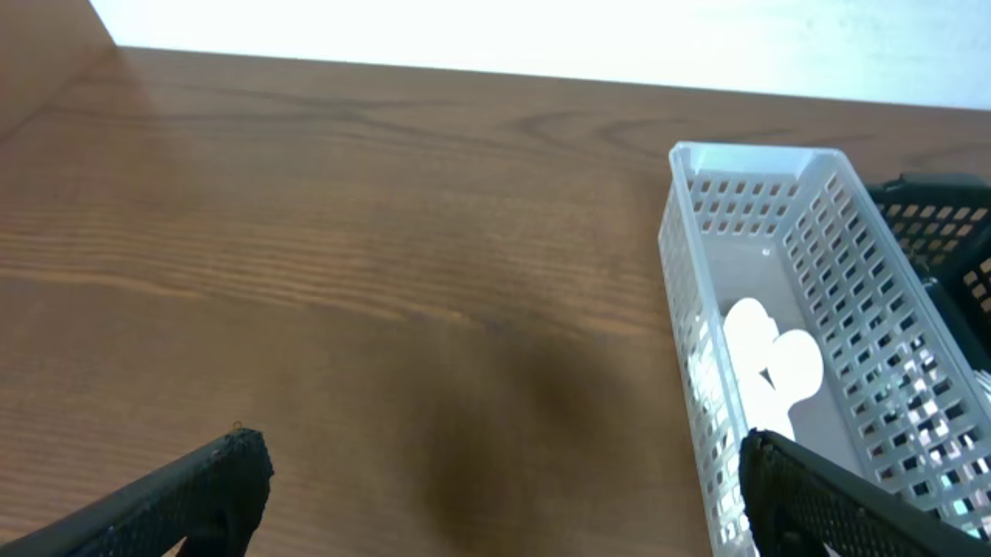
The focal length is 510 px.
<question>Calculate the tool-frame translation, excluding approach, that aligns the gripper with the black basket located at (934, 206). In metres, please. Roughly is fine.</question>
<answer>right: 0.31 meters, then down: 0.04 meters</answer>
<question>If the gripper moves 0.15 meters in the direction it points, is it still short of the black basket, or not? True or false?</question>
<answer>true</answer>
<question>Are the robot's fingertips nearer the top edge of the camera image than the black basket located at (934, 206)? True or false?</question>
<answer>false</answer>
